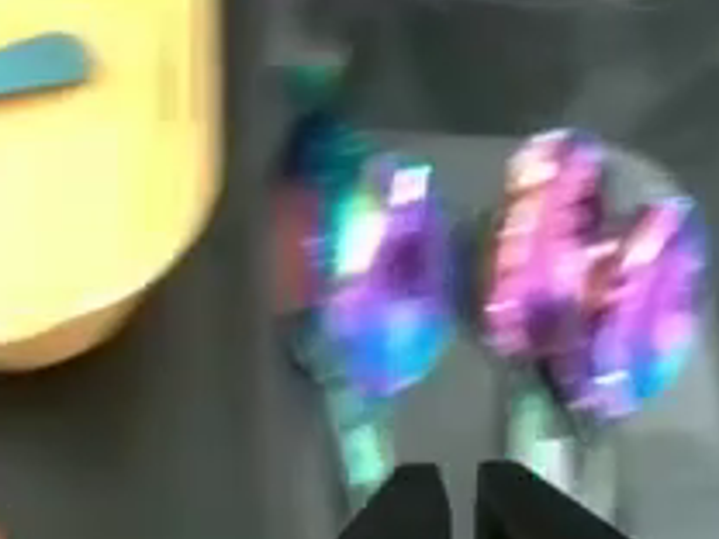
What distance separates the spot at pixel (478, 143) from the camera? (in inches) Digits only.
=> 14.1
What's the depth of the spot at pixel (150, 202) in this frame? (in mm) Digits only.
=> 293
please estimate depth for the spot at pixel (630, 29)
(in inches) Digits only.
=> 12.9
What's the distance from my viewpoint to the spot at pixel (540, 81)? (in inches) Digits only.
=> 13.5
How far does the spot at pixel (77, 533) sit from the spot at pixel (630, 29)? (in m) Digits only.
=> 0.209
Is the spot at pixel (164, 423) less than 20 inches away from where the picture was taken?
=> Yep
